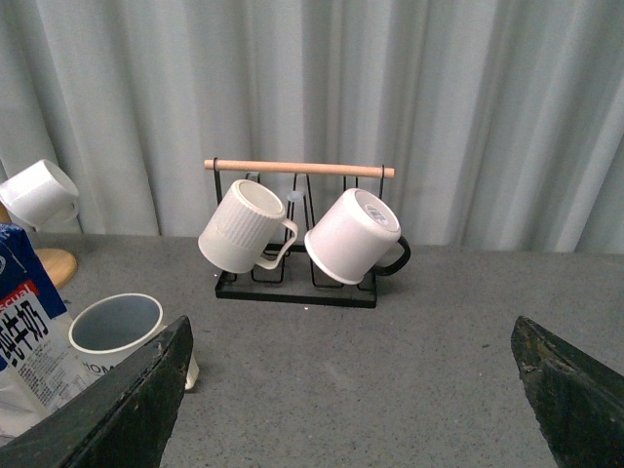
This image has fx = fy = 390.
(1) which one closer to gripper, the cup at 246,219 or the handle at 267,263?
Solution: The cup
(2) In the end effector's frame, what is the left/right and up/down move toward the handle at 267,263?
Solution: 2.8 inches left and 8.7 inches down
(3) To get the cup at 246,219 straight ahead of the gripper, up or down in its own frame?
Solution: Down
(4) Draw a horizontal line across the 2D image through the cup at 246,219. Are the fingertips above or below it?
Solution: Below
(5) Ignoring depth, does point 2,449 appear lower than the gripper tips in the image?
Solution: Yes
